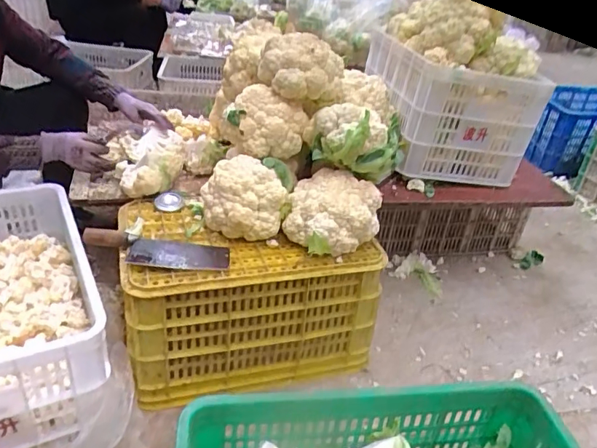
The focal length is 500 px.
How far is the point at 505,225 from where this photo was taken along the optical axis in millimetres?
1619

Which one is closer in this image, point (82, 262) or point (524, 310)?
point (82, 262)

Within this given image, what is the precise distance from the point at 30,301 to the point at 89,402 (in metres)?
0.239

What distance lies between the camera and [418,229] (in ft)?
5.130

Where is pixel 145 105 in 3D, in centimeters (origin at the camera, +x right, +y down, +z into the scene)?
(-38.8, -30.1, 125.4)

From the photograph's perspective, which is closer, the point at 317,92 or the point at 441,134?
the point at 317,92

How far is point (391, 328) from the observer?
1291 mm

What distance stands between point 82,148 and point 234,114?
13.96 inches

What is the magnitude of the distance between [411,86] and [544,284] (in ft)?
2.500

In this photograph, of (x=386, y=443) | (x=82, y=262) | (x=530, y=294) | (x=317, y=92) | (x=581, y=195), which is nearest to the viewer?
(x=386, y=443)

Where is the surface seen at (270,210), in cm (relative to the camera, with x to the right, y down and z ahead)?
(-5.6, -2.7, 99.3)

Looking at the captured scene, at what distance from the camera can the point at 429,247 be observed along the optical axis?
5.303 ft

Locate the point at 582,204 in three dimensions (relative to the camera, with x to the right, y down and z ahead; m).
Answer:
(1.197, -0.084, 2.089)

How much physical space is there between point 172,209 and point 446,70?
0.761 meters

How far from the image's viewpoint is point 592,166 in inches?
82.13

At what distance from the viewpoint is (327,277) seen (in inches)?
38.29

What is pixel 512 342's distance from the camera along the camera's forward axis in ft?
4.267

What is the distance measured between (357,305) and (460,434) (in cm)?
32.8

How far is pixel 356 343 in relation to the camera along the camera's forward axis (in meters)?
1.102

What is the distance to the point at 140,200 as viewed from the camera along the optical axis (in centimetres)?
111.0

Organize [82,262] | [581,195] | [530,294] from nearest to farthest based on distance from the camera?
[82,262]
[530,294]
[581,195]

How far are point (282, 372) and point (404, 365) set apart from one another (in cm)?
30.6

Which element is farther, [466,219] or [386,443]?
[466,219]
